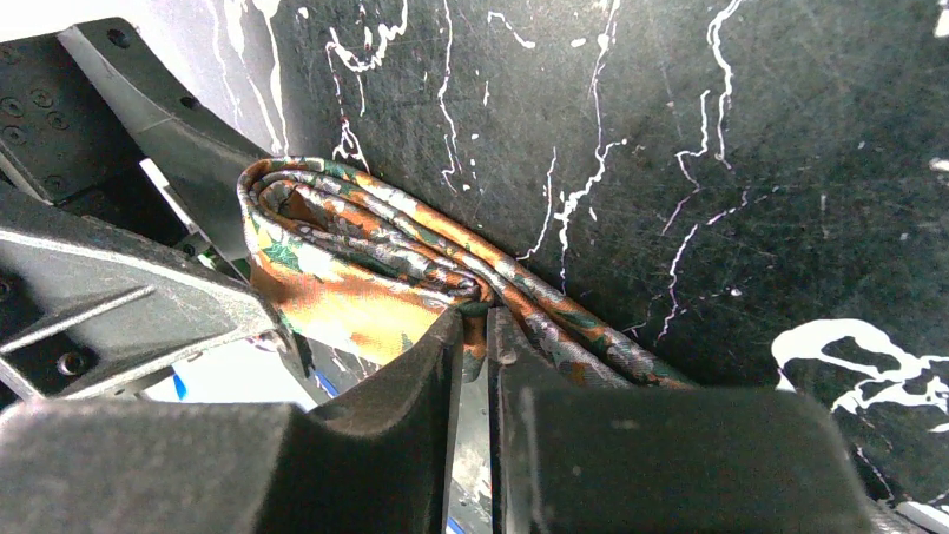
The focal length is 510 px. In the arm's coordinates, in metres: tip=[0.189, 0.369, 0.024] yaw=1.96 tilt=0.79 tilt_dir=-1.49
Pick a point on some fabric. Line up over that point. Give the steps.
Fabric: at (366, 263)
Going straight down, the gripper lands at: (473, 316)
Error right in the picture ≈ -0.033 m
Error up in the picture ≈ 0.010 m
Picture right, in the arm's axes = (cos(yaw), sin(yaw)) = (cos(1.96), sin(1.96)) = (-0.379, 0.925)
Picture up, in the arm's axes = (-sin(yaw), cos(yaw)) = (-0.925, -0.379)
Move = error right × picture right + error up × picture up = -0.033 × (-0.379, 0.925) + 0.010 × (-0.925, -0.379) = (0.003, -0.034) m
Goal = tip + move = (0.189, 0.369) + (0.003, -0.034) = (0.192, 0.335) m
Length of the move = √(0.003² + (-0.034)²) = 0.034 m
Lined up before the move (within 0.02 m)? 0.034 ≥ 0.02, so no
